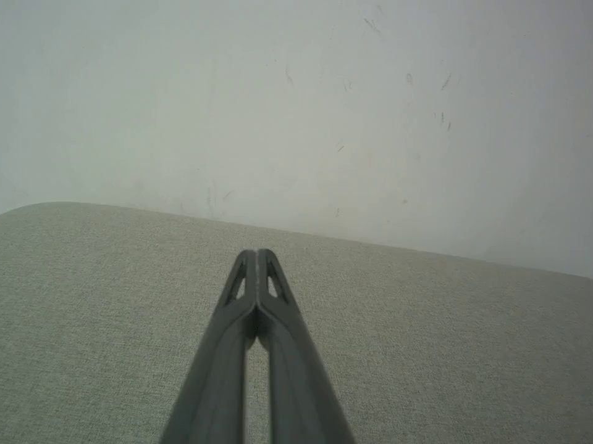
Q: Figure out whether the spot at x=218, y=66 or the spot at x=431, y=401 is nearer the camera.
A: spot at x=431, y=401
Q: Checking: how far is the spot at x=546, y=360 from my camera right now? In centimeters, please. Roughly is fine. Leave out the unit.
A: 32
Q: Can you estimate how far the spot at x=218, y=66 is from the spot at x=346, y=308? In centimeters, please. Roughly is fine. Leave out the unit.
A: 43
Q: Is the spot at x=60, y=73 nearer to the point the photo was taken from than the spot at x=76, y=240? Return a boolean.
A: false
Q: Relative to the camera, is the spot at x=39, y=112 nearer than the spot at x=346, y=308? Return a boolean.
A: false
